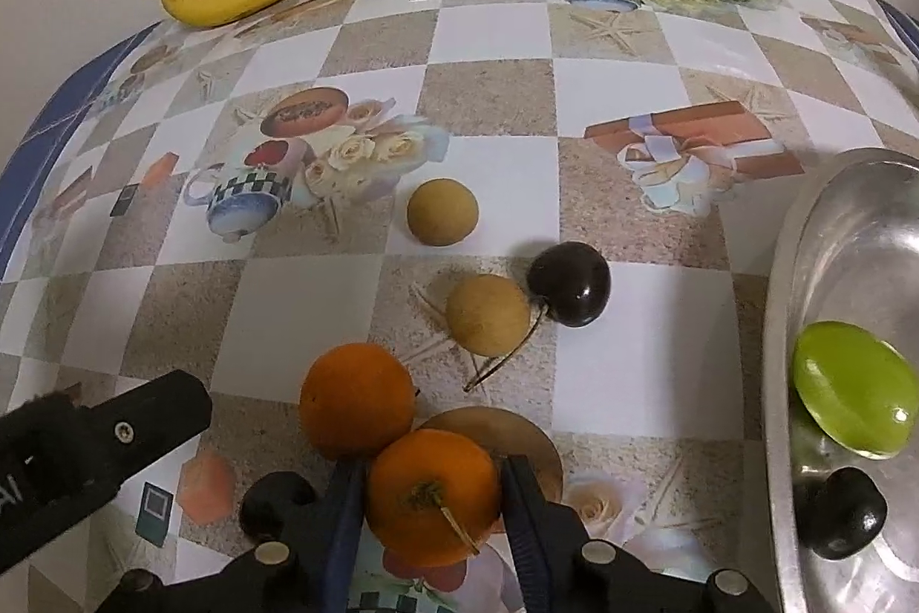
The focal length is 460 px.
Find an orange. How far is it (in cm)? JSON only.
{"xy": [358, 395], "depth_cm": 12.5}
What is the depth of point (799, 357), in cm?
10.6
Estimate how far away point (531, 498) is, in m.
0.10
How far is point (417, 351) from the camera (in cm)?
15.8
